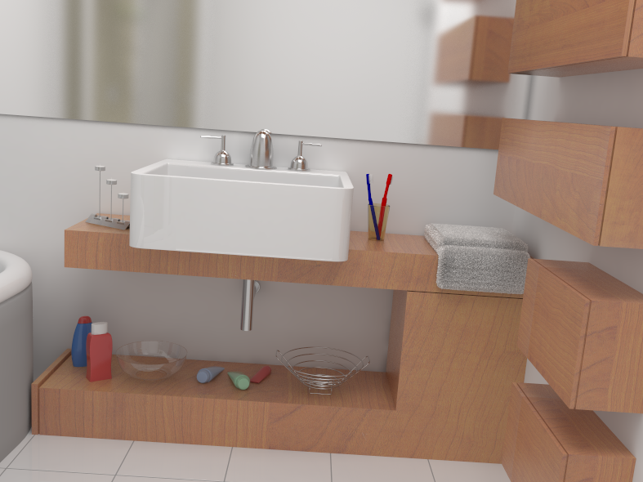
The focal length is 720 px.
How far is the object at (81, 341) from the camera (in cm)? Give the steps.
Endpoints: (84, 316), (77, 367)
Actual span ≈ 18.6 cm
Apparent span = sqrt((84 - 77)^2 + (367 - 316)^2) = 51 px
Depth = focal length * actual span / apparent span = 720 * 18.6 / 51 = 262.6 cm
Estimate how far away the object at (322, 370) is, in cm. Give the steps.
Endpoints: (278, 360), (370, 360)
Actual span ≈ 32.3 cm
Apparent span = 370 - 278 = 92 px
Depth = focal length * actual span / apparent span = 720 * 32.3 / 92 = 252.8 cm
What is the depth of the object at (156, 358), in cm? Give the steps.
Endpoints: (116, 353), (187, 353)
Actual span ≈ 25.0 cm
Apparent span = 187 - 116 = 71 px
Depth = focal length * actual span / apparent span = 720 * 25.0 / 71 = 253.5 cm
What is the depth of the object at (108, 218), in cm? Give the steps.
Endpoints: (105, 166), (105, 226)
Actual span ≈ 20.0 cm
Apparent span = 226 - 166 = 60 px
Depth = focal length * actual span / apparent span = 720 * 20.0 / 60 = 240.0 cm
